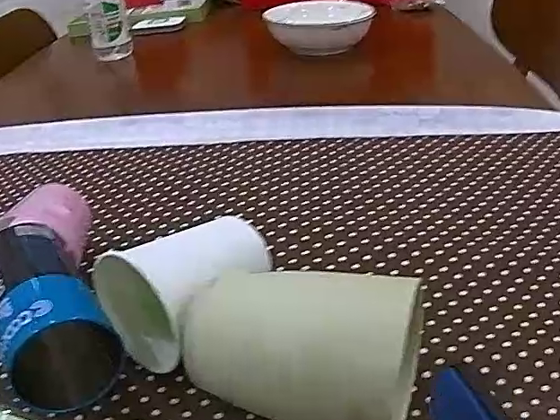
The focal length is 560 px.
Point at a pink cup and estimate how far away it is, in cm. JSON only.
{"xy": [52, 206], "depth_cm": 38.3}
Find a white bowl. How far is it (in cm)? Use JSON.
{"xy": [311, 28], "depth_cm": 74.7}
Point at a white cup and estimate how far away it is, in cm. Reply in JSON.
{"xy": [147, 283], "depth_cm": 30.5}
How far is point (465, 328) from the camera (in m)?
0.304
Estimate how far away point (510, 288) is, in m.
0.327
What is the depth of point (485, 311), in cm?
31.3
